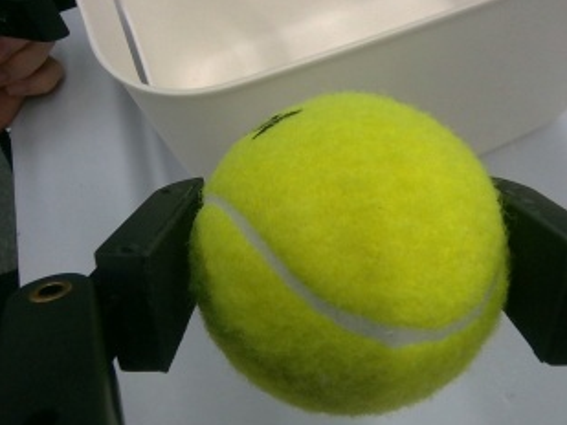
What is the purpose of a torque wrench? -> A torque wrench is used to tighten a fastener to a specified torque.
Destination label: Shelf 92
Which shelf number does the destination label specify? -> Shelf 92
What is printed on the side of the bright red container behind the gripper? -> The container is white, with no visible print.
Depth-wise, which is further back, the surface at 178,13 or the surface at 279,218? -> The surface at 178,13
Say the depth of the ball near 349,255. -> Roughly 6.5 cm
What margin of depth does the surface at 566,407 have over the surface at 189,228? -> Roughly 10.5 cm
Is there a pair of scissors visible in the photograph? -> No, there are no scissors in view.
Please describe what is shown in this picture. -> A yellow-green tennis ball is held between two black gripper jaws above a pale surface, with a white plastic container behind it and part of a person's hand at the upper left.
